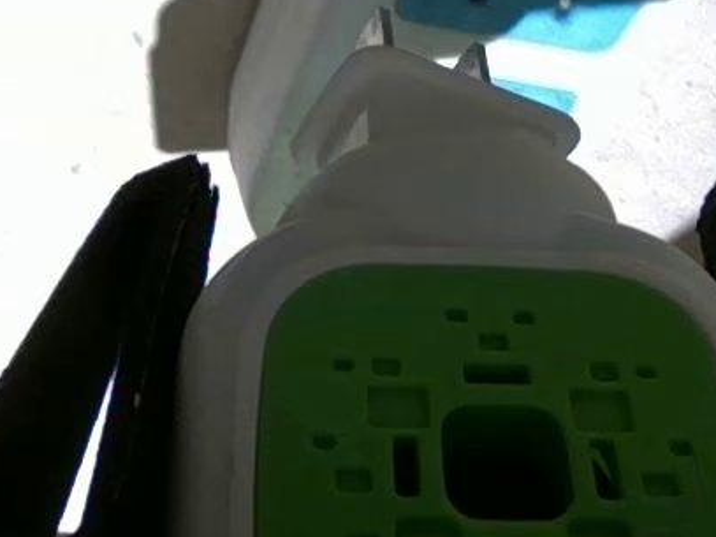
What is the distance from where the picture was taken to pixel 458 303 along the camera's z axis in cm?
9.1

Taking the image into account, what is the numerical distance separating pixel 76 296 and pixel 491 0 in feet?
0.260

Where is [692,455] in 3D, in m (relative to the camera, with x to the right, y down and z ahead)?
(0.025, 0.014, 0.084)

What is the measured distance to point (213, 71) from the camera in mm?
194

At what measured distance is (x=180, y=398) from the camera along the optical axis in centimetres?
9.1

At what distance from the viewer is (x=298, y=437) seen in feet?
0.271

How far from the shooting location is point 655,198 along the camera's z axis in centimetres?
22.3

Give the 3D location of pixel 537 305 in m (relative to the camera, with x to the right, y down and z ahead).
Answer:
(0.014, 0.003, 0.091)

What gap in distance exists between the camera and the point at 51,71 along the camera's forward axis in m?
0.189

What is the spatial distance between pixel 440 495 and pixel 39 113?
138 mm

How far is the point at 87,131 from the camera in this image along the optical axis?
7.92 inches

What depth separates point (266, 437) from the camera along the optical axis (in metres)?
0.083

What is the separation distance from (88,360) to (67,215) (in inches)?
5.10

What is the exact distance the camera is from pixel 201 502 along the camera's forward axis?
0.084 meters

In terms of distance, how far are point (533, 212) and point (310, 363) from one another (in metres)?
0.028

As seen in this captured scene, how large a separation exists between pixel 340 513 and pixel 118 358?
27mm

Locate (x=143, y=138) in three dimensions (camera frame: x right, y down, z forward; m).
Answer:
(-0.039, -0.024, 0.205)
